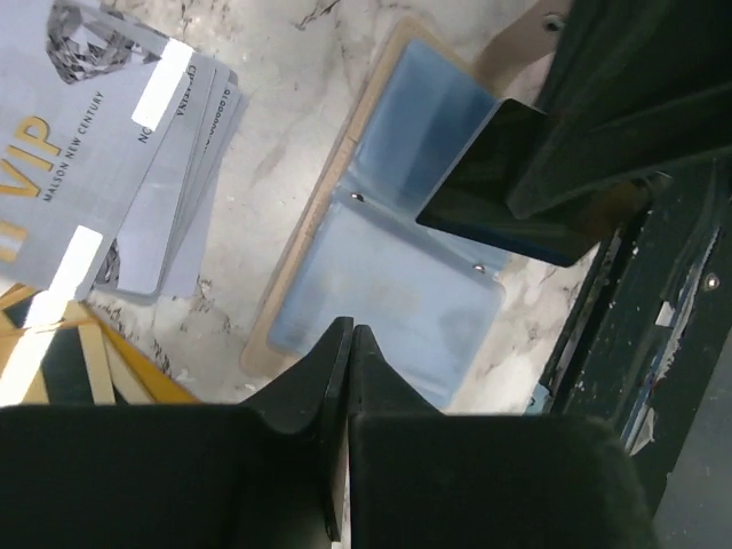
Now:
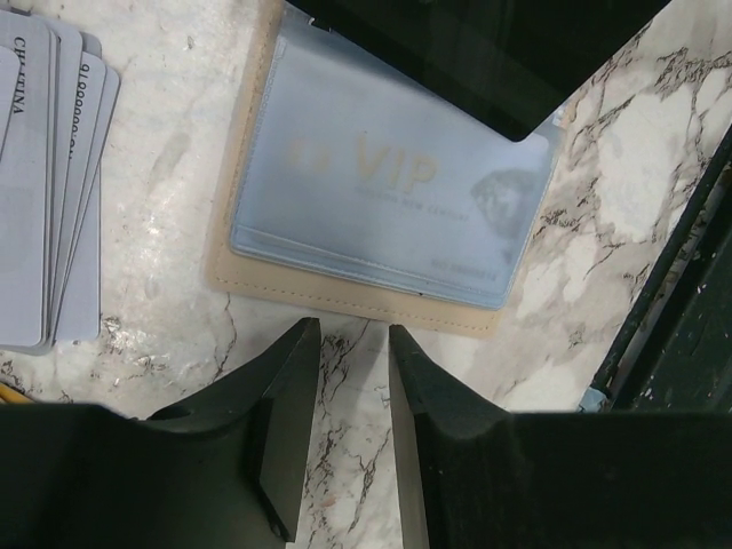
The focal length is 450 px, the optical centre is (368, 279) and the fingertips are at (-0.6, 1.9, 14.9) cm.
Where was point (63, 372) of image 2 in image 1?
[159, 323]
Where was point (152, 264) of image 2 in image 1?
[244, 241]
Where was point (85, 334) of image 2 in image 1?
[183, 292]
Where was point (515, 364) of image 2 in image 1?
[491, 351]
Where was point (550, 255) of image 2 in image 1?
[517, 267]
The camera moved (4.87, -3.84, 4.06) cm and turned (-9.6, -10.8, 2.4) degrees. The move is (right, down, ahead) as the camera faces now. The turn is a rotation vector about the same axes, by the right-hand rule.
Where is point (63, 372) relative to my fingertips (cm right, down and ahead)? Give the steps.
Same point in image 1: (159, 323)
Lens distortion: small
With the camera's turn undone = (159, 323) rotated by (9.6, 10.8, -2.4) degrees = (256, 253)
Parallax in x = 256 - 63 = 193 px
Pixels from centre = 256 - 368 = -112 px
Depth = (focal length * move right - pixels from centre * move ahead) / parallax = (450 * 4.87 - (-112) * 4.06) / 193 = (2191.5 - (-454.72)) / 193 = 2646.22 / 193 = 13.7 cm
Right of the camera = (x - centre x) * depth / focal length = (63 - 368) * 13.7 / 450 = -9.3 cm
Down from the camera = (y - centre y) * depth / focal length = (372 - 279) * 13.7 / 450 = 2.8 cm
Offset = (right, down, depth) - fingertips = (-9.3, 2.8, 13.7) - (-0.6, 1.9, 14.9) = (-8.7, 0.9, -1.2) cm
Between the fingers? no
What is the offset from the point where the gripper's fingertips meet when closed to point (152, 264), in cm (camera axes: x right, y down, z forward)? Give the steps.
Same point in image 1: (244, 241)
Lens distortion: small
With the camera's turn undone = (244, 241) rotated by (9.6, 10.8, -2.4) degrees = (327, 169)
Parallax in x = 327 - 152 = 175 px
Pixels from centre = 327 - 368 = -41 px
Depth = (focal length * move right - pixels from centre * move ahead) / parallax = (450 * 4.87 - (-41) * 4.06) / 175 = (2191.5 - (-166.46)) / 175 = 2357.96 / 175 = 13.5 cm
Right of the camera = (x - centre x) * depth / focal length = (152 - 368) * 13.5 / 450 = -6.5 cm
Down from the camera = (y - centre y) * depth / focal length = (264 - 279) * 13.5 / 450 = -0.5 cm
Offset = (right, down, depth) - fingertips = (-6.5, -0.5, 13.5) - (-0.6, 1.9, 14.9) = (-5.9, -2.4, -1.4) cm
Between the fingers? no
